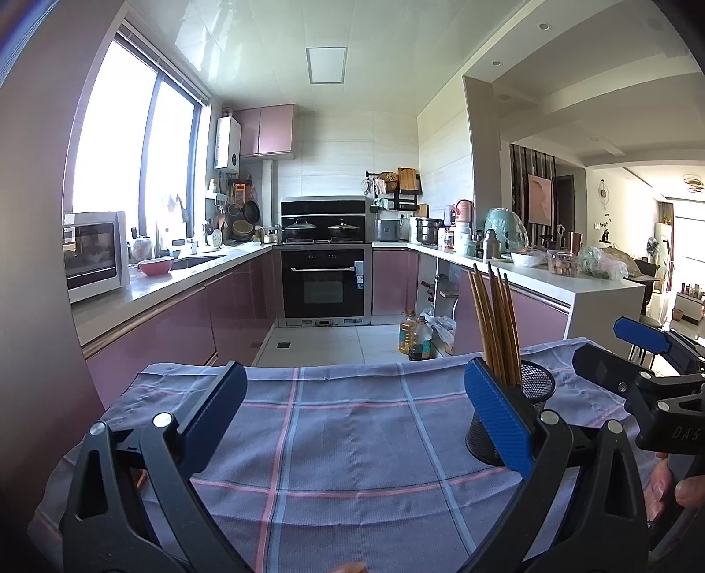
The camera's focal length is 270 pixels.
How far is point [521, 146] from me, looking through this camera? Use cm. 296
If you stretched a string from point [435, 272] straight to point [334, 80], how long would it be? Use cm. 188
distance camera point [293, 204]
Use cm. 274
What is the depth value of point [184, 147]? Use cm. 179
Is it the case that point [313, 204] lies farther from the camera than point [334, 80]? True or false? True.
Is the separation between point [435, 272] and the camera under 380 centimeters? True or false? True.
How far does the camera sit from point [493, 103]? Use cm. 161
